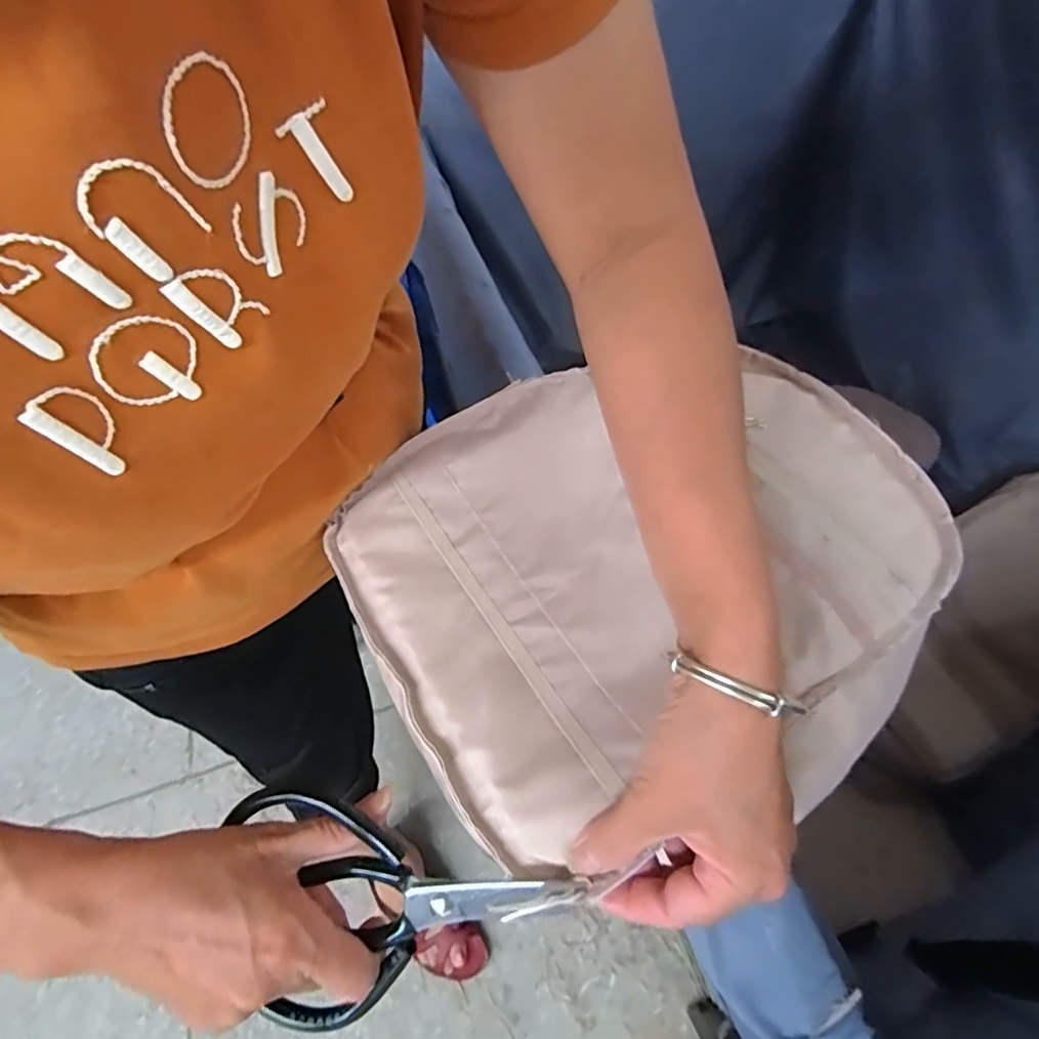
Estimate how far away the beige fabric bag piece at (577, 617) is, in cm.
37.8
